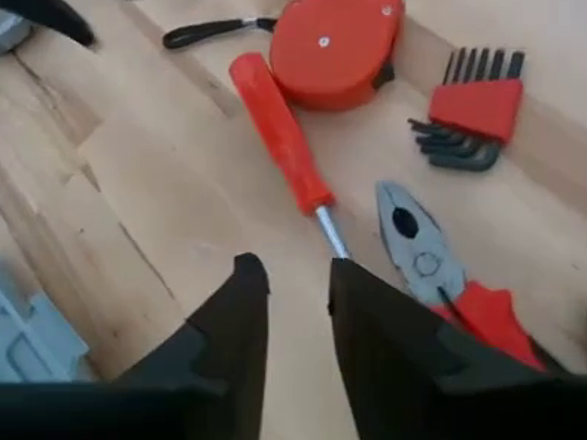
Input: With scissors working down from the picture's top, which of the pliers at pixel [471, 305] or the screwdriver at pixel [276, 123] do they reach first?
(1) the pliers
(2) the screwdriver
Output: (2) the screwdriver
Input: In the camera's view, shifting the gripper which way, left or right, would narrow the sideways gap to the pliers at pixel [471, 305]?
(1) right
(2) left
Output: (1) right
Input: To avoid crossing, the arm entering from the image's right edge should take which object, the pliers at pixel [471, 305] or the screwdriver at pixel [276, 123]?
(1) the screwdriver
(2) the pliers
Output: (2) the pliers
